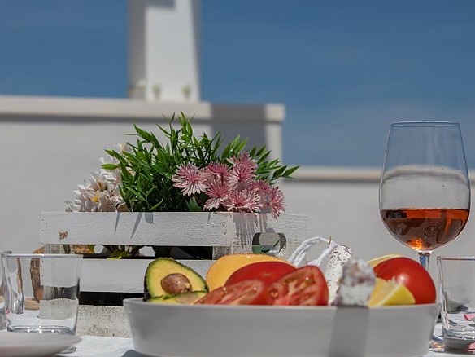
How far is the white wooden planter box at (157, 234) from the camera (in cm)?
118.6
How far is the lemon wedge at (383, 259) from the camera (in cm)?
102.5
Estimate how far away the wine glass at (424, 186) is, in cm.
108.9
